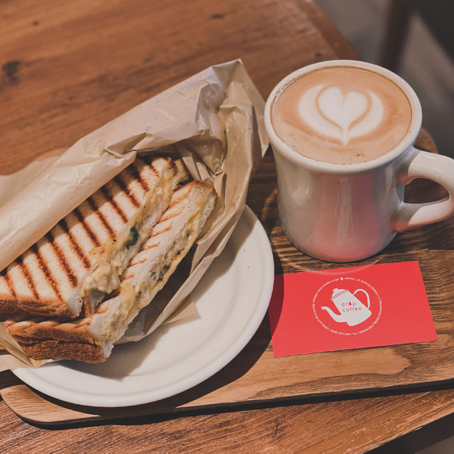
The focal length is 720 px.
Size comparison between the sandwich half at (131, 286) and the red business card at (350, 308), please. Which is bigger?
It's the sandwich half.
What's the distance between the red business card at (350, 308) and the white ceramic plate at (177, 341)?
Roughly 4in.
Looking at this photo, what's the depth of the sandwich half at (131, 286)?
The camera is 16in from the sandwich half at (131, 286).
